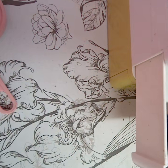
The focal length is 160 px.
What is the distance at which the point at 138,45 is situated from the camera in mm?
191

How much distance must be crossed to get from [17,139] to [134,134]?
0.18 metres

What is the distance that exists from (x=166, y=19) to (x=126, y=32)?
0.08 m

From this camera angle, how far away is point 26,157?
0.23 meters

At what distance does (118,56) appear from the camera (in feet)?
0.80

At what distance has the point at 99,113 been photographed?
263 millimetres

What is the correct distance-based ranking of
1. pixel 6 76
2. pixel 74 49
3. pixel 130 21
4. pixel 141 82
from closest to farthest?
1. pixel 141 82
2. pixel 130 21
3. pixel 6 76
4. pixel 74 49

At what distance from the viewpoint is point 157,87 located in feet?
0.51

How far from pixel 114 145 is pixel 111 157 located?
1.9 cm

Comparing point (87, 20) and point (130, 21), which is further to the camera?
point (87, 20)

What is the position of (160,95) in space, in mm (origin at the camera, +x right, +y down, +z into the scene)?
(78, 11, 149)

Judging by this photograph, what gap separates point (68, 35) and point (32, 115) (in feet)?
0.41

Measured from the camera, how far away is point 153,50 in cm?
16.4

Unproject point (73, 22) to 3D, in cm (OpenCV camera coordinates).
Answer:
(-1.3, -9.2, 27.5)

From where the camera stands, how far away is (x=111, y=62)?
0.27 meters

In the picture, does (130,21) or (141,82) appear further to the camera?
(130,21)

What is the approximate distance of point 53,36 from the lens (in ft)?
0.86
